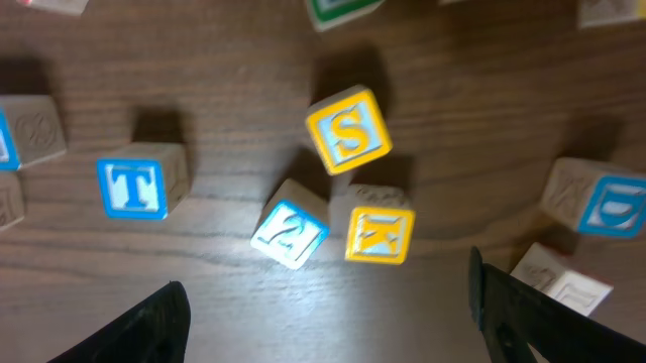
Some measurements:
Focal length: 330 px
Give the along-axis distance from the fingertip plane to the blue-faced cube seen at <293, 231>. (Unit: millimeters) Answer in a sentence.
The axial distance from the jaws to the blue-faced cube seen at <293, 231> is 64 millimeters.
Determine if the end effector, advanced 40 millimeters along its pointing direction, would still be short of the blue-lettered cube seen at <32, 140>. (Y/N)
Y.
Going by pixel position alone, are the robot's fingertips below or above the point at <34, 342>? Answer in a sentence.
The robot's fingertips appear above the point at <34, 342> in the frame.
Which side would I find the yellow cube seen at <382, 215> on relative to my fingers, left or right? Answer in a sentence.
To bring the tool in line with the yellow cube seen at <382, 215>, nudge it right.
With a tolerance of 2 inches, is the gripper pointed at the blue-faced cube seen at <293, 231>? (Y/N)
Y.
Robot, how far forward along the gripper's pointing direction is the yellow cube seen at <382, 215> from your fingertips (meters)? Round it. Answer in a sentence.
Projected onto the approach axis, the distance from the fingertips to the yellow cube seen at <382, 215> comes to 0.07 meters.
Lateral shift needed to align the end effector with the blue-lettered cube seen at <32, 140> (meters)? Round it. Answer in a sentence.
The left/right gap between the gripper fingers and the blue-lettered cube seen at <32, 140> measures 0.14 meters to the left.
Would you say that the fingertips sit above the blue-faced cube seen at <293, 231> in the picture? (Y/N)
N.
